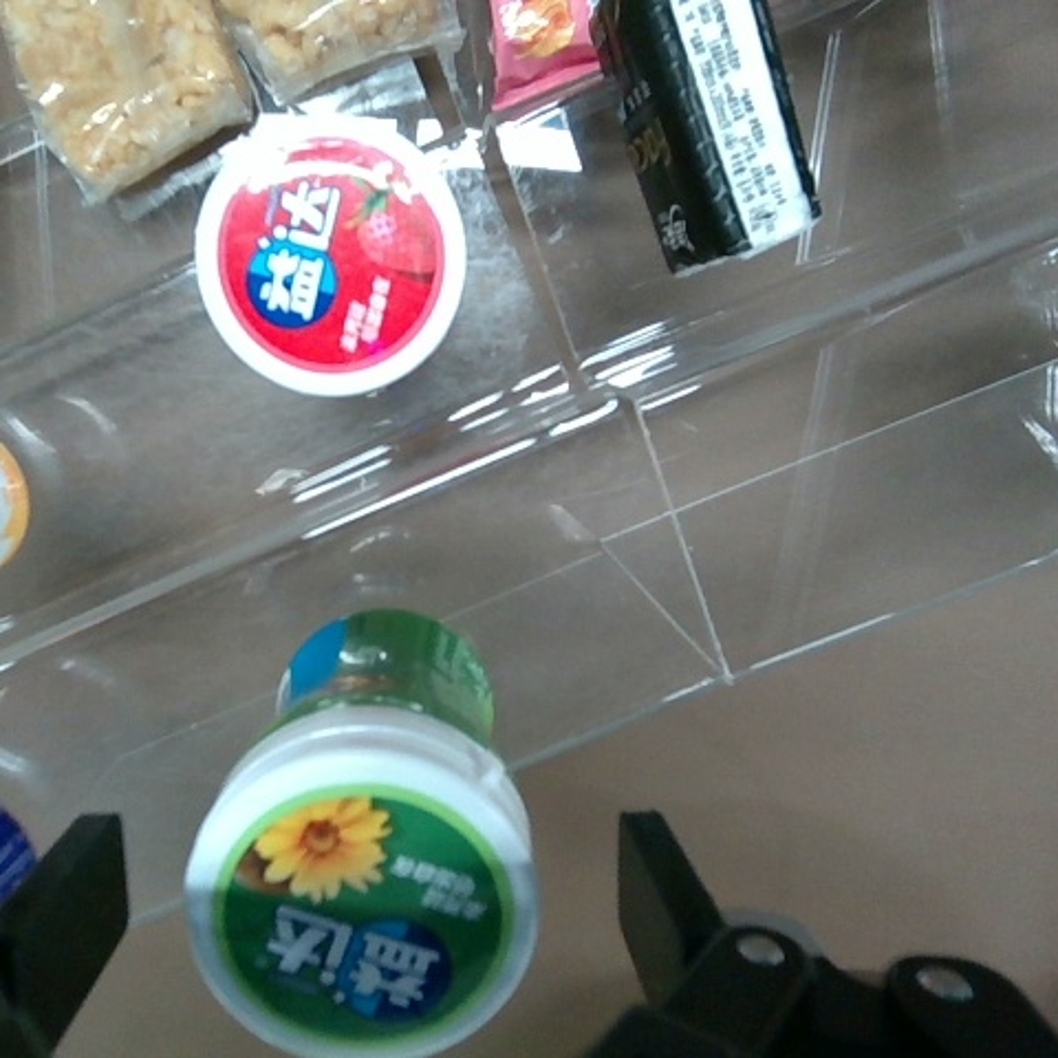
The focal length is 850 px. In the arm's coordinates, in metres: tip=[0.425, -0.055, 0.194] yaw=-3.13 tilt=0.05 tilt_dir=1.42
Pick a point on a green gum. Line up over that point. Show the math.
Green gum: pixel (364, 915)
Going straight down, the gripper lands at: (379, 822)
Error right in the image ≈ -0.001 m
Error up in the image ≈ 0.001 m
Image right, in the arm's axes = (cos(yaw), sin(yaw)) = (cos(-3.13), sin(-3.13)) = (-1.000, -0.012)
Image up, in the arm's axes = (-sin(yaw), cos(yaw)) = (0.012, -1.000)
Move = error right · image right + error up · image up = -0.001 · (-1.000, -0.012) + 0.001 · (0.012, -1.000) = (0.001, -0.001) m
Goal = tip + move = (0.425, -0.055) + (0.001, -0.001) = (0.426, -0.056) m
Length of the move = √(0.001² + (-0.001)²) = 0.001 m
Lined up before moving (within 0.02 m)? 0.001 < 0.02, so yes
